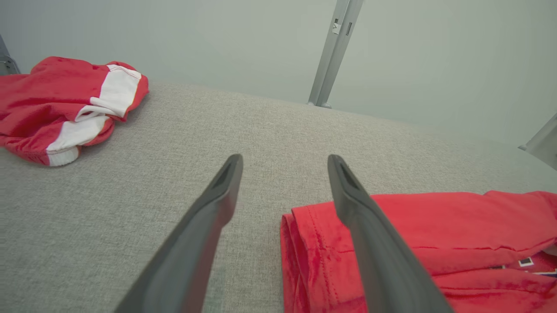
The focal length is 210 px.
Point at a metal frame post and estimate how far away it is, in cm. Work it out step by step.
Pixel: (333, 52)
Opposite edges: (323, 48), (344, 54)
Size in the image = √((344 - 323)² + (54 - 48)²) = 22 px
Actual size ≈ 6.9 cm
Distance from the camera = focal length × actual size / size in the image = 210 × 6.9 / 22 = 65.9 cm
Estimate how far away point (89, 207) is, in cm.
16.9
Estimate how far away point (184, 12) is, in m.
0.575
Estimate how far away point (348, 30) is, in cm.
61.9
